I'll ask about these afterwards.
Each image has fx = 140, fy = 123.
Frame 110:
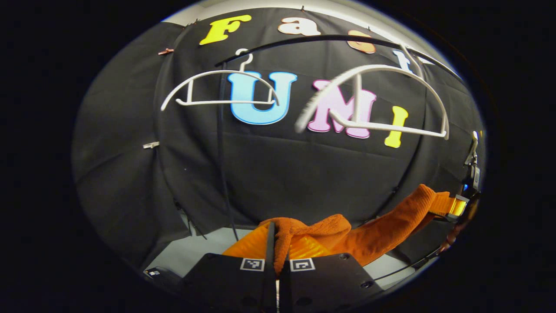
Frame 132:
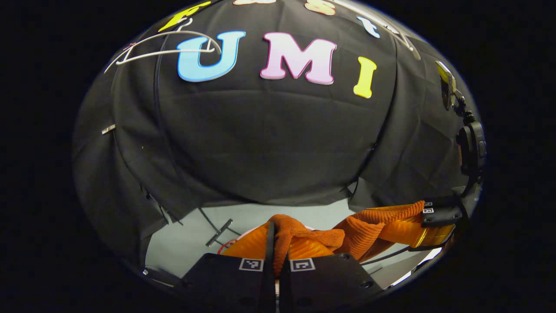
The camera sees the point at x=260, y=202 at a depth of 1.00 meters.
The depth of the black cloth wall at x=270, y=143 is 0.68 meters.
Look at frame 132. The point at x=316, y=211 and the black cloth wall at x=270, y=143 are 0.77 meters apart.
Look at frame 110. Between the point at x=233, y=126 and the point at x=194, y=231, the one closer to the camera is the point at x=233, y=126.
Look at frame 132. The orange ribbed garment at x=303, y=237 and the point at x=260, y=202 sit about 0.97 meters from each other.
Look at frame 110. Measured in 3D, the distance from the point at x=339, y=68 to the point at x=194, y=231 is 1.80 meters.
